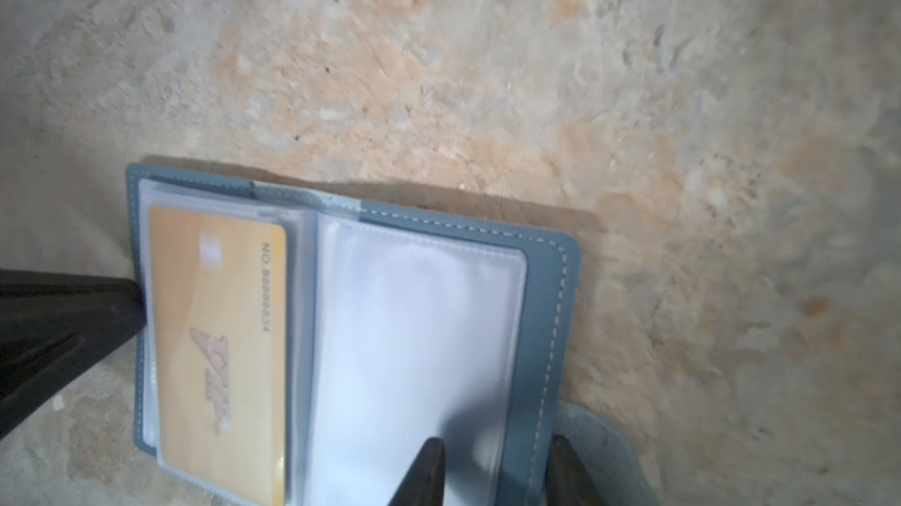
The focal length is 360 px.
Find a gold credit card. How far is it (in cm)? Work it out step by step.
Location: (216, 255)
Edges: (217, 215), (217, 486)
Apparent size = 486 - 215 = 271 px
Physical size ~ 8.6 cm
Distance from the camera = focal length * physical size / apparent size = 360 * 8.6 / 271 = 11.4 cm
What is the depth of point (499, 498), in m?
0.10
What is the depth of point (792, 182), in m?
0.08
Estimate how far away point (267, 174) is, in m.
0.12
